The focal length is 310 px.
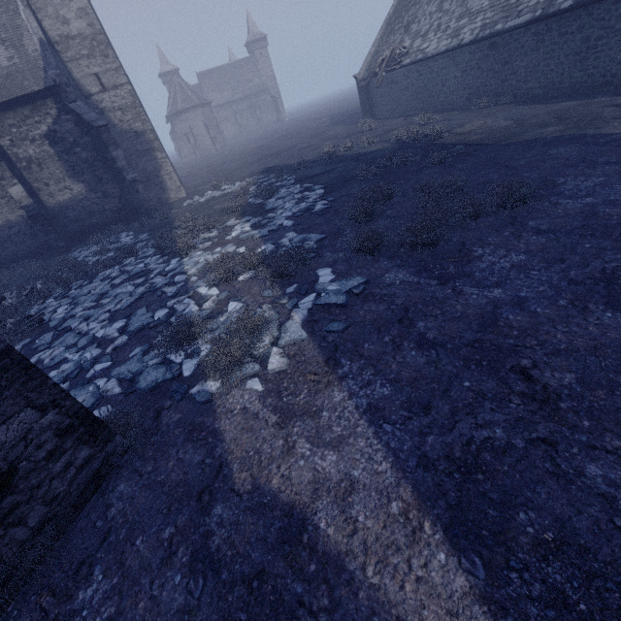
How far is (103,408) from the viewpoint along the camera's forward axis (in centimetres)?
484

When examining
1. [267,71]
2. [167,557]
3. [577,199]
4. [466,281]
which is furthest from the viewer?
[267,71]

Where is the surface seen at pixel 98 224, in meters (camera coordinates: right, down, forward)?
(-12.43, -5.03, 18.20)

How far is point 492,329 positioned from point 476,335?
0.70ft

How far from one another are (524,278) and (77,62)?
23.5 metres

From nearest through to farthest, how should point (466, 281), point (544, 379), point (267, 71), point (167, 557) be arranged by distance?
point (167, 557), point (544, 379), point (466, 281), point (267, 71)

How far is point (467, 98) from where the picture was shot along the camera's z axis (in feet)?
55.7

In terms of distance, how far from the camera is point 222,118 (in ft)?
216

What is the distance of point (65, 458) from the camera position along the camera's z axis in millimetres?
3418

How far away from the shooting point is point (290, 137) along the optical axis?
34.2 metres

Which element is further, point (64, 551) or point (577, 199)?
point (577, 199)

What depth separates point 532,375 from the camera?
328cm

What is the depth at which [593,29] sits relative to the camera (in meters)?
11.2

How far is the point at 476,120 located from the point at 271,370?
15.4 m

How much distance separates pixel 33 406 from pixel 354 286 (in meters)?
4.58

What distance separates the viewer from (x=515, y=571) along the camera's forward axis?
2.15m

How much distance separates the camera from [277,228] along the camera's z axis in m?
9.55

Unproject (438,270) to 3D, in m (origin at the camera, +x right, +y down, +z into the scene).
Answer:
(2.20, -0.69, 5.36)

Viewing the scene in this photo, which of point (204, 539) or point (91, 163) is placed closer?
point (204, 539)

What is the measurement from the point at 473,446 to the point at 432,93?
884 inches

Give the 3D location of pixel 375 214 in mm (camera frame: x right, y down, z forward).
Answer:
(1721, -2549, 8281)

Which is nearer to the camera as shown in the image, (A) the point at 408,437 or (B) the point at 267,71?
(A) the point at 408,437

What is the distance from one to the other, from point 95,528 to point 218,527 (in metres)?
1.50
